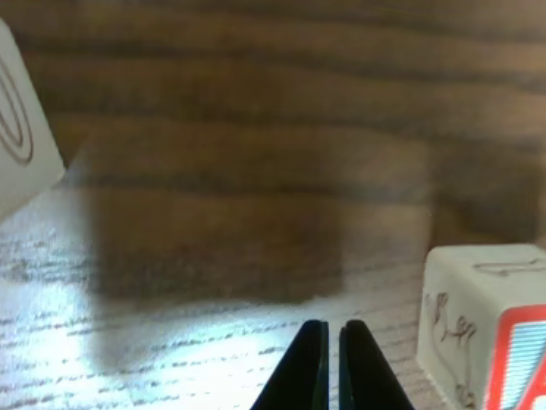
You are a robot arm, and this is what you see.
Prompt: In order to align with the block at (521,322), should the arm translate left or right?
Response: Going by the photo, right.

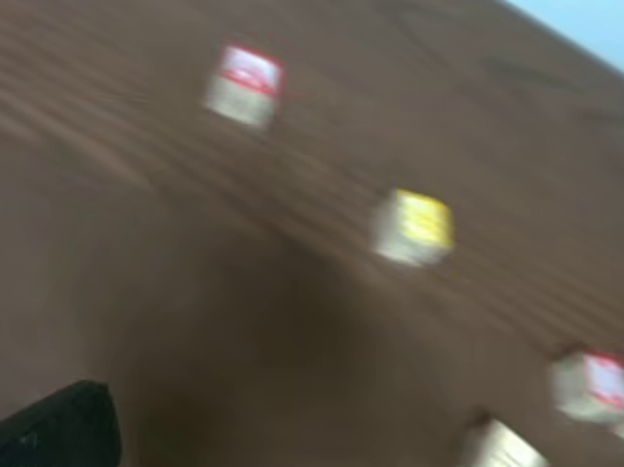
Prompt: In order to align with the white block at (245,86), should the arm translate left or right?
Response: Going by the photo, left.

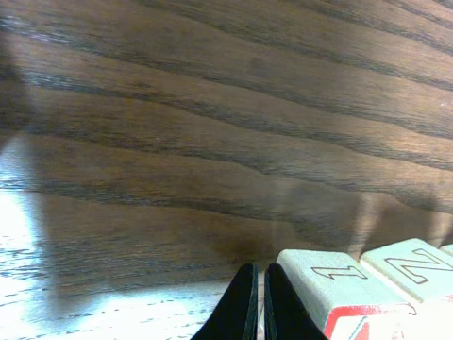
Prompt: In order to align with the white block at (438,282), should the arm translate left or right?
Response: Going by the photo, right.

